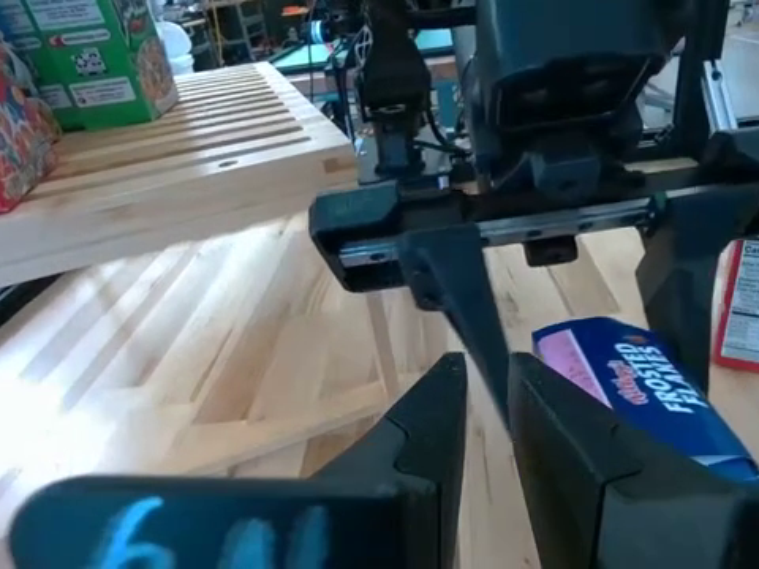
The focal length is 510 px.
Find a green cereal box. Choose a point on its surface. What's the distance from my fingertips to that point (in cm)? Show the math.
Where the fingertips would meet: at (494, 379), depth ≈ 11.0 cm
Green cereal box: at (106, 62), depth ≈ 31.0 cm
Forward = object depth − fingertip depth = 31.0 − 11.0 = 20.0 cm
Right of the fingertips ≈ -21.8 cm
Down from the fingertips ≈ -15.8 cm
Straight-line distance = √(forward² + right² + down²) = √(20.0² + (-21.8)² + (-15.8)²) = 33.5 cm
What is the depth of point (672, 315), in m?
0.166
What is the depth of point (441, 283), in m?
0.170
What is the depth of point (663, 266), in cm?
17.4
